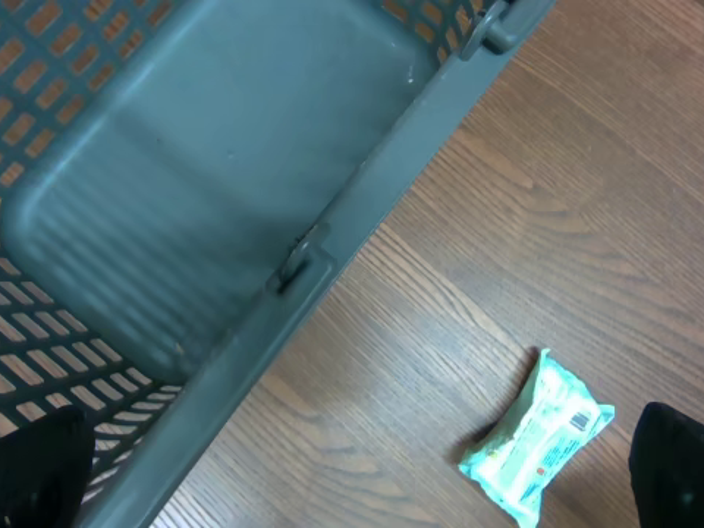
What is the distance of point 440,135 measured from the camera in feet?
0.507

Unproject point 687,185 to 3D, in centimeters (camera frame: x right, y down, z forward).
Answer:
(31.2, -7.3, 44.3)

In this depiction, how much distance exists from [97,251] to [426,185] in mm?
289

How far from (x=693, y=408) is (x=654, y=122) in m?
0.263

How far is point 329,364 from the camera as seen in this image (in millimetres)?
412

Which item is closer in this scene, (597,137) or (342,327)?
(342,327)

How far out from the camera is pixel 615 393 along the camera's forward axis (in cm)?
41.5

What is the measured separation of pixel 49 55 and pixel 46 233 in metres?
0.144

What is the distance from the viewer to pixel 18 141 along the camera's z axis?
14.08 inches

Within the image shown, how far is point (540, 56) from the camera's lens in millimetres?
457

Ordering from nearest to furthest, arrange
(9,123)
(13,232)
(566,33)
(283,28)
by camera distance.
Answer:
(9,123), (13,232), (283,28), (566,33)

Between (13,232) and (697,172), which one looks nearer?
(13,232)

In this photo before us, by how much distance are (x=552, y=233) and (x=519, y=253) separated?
0.116 feet

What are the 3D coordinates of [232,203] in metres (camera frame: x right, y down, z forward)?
(-0.102, -0.052, 0.404)

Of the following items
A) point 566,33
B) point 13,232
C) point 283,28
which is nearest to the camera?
point 13,232

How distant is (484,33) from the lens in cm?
15.7

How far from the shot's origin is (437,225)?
43.1cm

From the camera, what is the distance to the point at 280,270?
0.141 m

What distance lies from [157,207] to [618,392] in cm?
42.9

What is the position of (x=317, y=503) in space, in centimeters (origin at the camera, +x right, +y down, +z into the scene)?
(-2.9, 20.1, 39.6)

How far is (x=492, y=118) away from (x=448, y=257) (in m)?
0.140

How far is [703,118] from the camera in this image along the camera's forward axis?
0.453m

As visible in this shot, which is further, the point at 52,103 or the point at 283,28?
the point at 283,28
